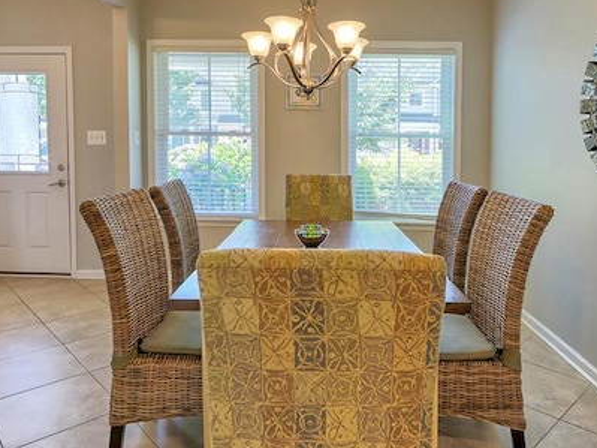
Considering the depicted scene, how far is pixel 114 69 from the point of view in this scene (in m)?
4.02

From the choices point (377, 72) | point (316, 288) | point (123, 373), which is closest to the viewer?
point (316, 288)

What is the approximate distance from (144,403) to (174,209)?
1.00m

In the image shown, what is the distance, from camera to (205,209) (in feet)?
14.4

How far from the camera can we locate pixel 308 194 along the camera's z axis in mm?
3311

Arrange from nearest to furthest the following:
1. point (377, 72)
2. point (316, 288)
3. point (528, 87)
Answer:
1. point (316, 288)
2. point (528, 87)
3. point (377, 72)

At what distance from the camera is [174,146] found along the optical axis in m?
4.38

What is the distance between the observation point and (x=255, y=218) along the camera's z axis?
4.34m

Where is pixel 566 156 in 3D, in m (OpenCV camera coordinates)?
(1.56, -0.39, 2.84)

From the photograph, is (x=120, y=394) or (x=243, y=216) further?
(x=243, y=216)

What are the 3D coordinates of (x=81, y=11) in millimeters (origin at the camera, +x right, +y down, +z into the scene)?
(-1857, -1825, 4227)

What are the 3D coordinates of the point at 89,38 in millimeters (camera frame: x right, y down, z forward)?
(-1800, -1600, 4248)

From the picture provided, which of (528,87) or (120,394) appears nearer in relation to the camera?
(120,394)

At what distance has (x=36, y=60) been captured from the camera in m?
4.29

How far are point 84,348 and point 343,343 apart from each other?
2426 millimetres

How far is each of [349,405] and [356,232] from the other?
1487 millimetres

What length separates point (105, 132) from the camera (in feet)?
14.2

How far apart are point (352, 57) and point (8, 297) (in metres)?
3.33

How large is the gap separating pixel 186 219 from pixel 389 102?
2.32 metres

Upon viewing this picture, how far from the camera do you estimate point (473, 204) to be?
231 cm

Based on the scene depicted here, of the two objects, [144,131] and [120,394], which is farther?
[144,131]

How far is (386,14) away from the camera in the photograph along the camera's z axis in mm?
4125

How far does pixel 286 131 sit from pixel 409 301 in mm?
3401
